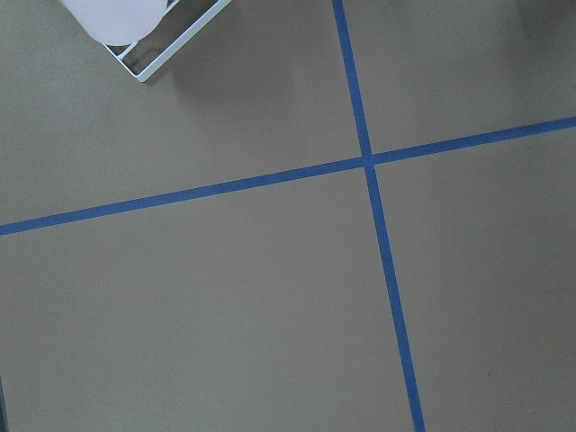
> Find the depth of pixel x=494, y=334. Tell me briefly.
In this image, the depth of pixel x=494, y=334 is roughly 39.1 cm.
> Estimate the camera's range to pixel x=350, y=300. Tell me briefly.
The range from the camera to pixel x=350, y=300 is 40.0 cm.
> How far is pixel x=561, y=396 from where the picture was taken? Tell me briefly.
From the viewpoint of this photo, pixel x=561, y=396 is 38.6 cm away.
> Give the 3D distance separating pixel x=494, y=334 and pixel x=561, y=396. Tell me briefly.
Measured point to point, pixel x=494, y=334 and pixel x=561, y=396 are 8.3 cm apart.
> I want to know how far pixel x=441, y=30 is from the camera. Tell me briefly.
Pixel x=441, y=30 has a depth from the camera of 40.0 cm.
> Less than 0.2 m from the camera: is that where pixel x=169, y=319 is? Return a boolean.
false
